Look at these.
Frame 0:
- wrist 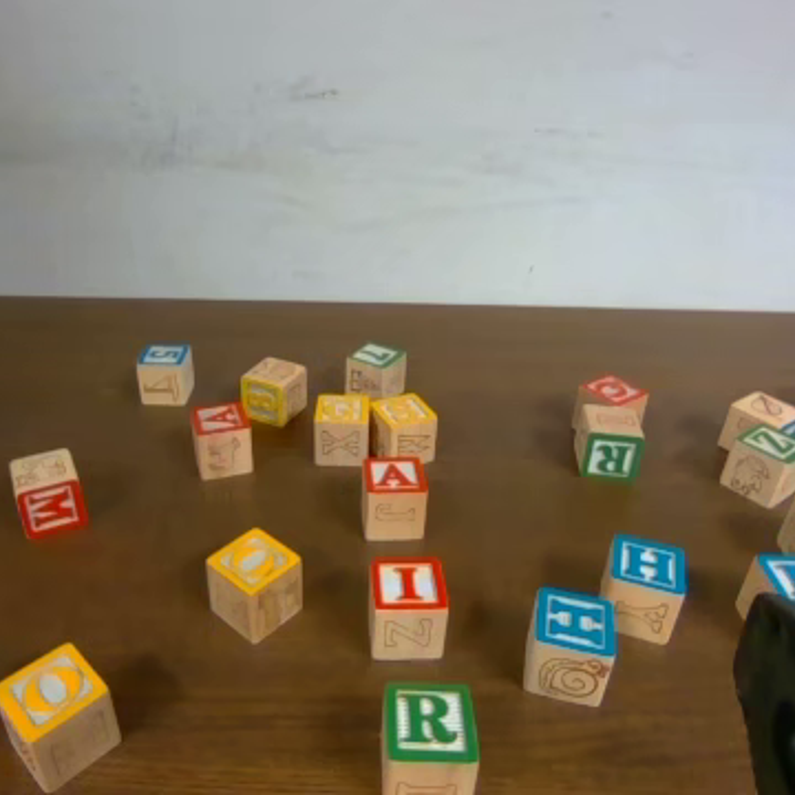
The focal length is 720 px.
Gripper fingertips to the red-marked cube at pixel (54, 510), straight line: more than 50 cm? No.
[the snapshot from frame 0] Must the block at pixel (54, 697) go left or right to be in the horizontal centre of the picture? Right.
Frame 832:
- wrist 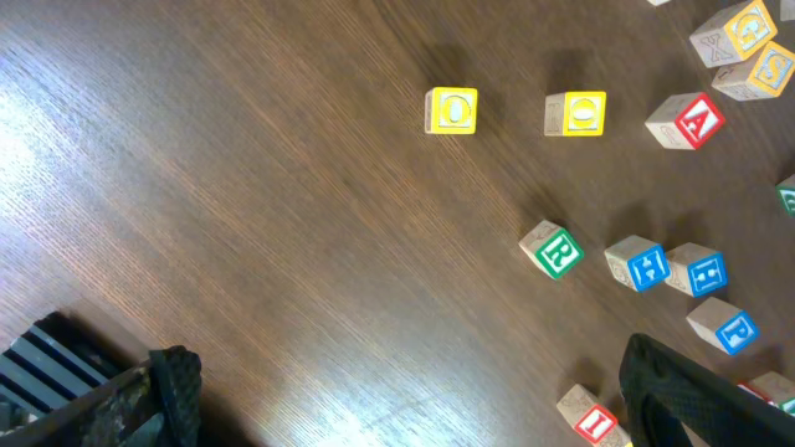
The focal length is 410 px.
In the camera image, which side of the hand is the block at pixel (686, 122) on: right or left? Right.
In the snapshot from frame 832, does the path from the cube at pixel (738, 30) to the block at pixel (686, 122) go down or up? Down.
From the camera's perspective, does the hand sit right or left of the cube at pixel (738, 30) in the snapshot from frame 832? Left.
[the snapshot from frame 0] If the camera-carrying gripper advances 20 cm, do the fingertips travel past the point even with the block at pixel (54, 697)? Yes.
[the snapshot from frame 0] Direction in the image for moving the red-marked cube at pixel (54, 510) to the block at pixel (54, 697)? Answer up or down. Down.
